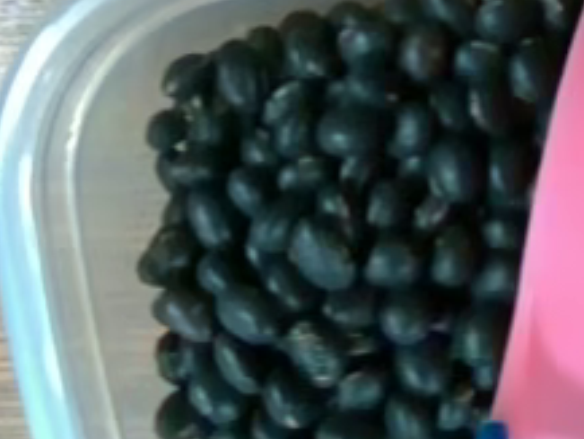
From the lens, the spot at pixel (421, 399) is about 142mm away.
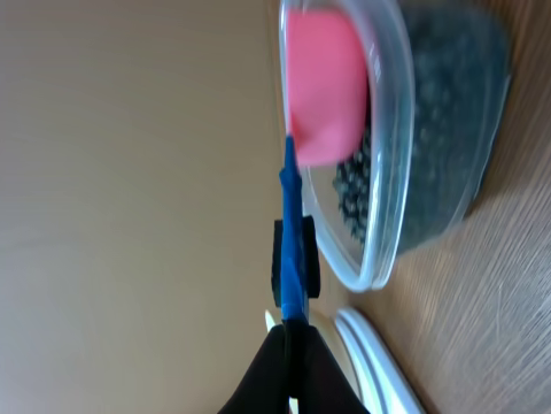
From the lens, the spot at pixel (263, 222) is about 694mm away.
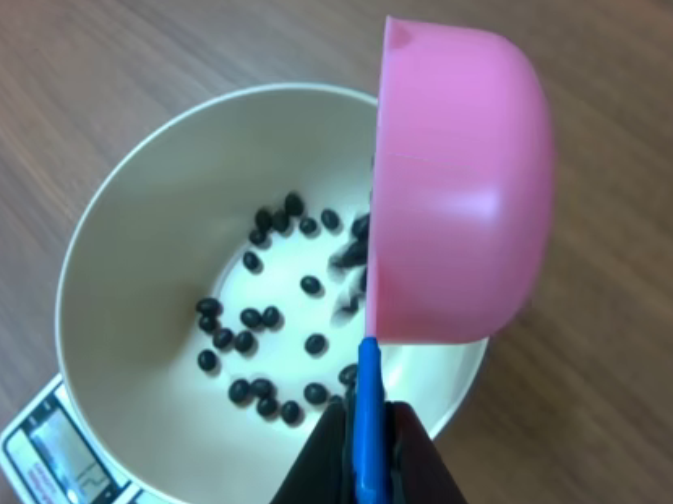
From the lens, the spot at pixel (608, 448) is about 248mm away.
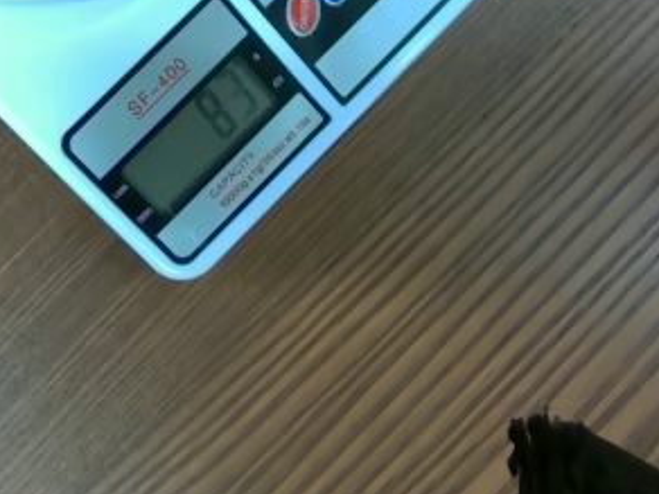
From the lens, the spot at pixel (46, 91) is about 201mm away.
